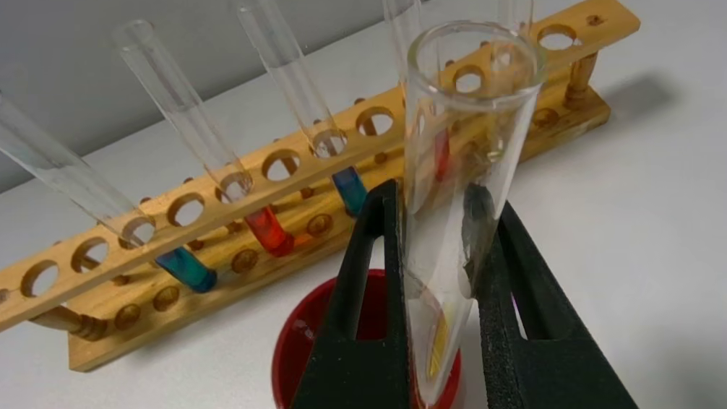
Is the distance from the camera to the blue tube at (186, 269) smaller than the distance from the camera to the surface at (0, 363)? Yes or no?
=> Yes.
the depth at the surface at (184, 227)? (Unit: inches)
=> 10 inches from the camera.
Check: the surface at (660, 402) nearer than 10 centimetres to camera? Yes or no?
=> No.
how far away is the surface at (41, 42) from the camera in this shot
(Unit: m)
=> Its depth is about 0.39 metres.
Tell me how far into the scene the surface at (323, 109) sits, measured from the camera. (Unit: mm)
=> Estimated at 244 millimetres.
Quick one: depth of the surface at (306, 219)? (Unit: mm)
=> The camera is 339 millimetres from the surface at (306, 219).
